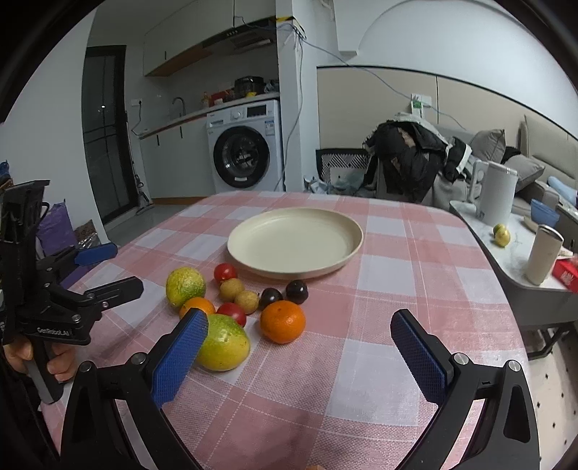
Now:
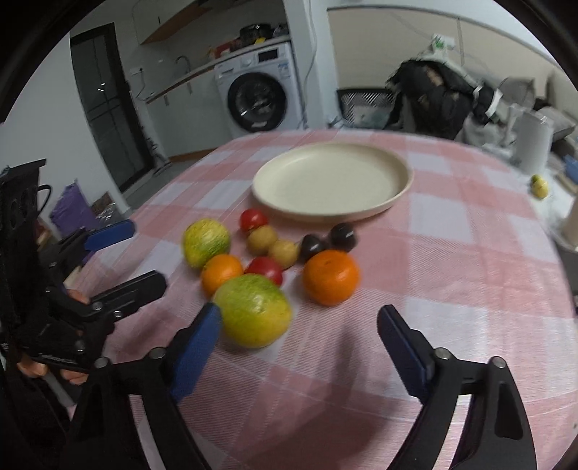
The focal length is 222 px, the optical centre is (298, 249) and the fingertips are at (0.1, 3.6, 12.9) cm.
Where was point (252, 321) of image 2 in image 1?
[218, 348]
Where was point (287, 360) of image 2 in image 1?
[245, 383]
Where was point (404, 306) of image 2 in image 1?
[343, 346]
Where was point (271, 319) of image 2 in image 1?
[233, 348]
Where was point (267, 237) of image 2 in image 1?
[235, 288]
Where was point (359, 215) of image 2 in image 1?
[314, 273]
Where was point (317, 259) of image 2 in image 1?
[272, 306]
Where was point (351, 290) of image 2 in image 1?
[298, 332]
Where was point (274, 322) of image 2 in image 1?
[235, 351]
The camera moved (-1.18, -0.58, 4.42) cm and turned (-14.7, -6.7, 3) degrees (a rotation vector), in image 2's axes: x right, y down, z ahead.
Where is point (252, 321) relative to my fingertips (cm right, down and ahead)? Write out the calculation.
Same point in image 1: (218, 348)
Lens distortion: too large to triangulate
Depth by eye: about 11.9 cm
Right of the camera: about -2.6 cm
Down from the camera: about 4.1 cm
From the fingertips = (right, down, depth) - fingertips = (-2.6, 4.1, 11.9) - (0.1, 3.6, 12.9) = (-2.7, 0.5, -1.0) cm
If I closed now, would that point be between the fingertips? maybe
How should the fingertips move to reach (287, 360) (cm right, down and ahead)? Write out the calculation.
Same point in image 1: (245, 383)
Lens distortion: too large to triangulate
Depth by eye: about 13.2 cm
Right of the camera: about -0.7 cm
Down from the camera: about 7.2 cm
From the fingertips = (right, down, depth) - fingertips = (-0.7, 7.2, 13.2) - (0.1, 3.6, 12.9) = (-0.8, 3.6, 0.3) cm
If I closed now, would that point be between the fingertips? no
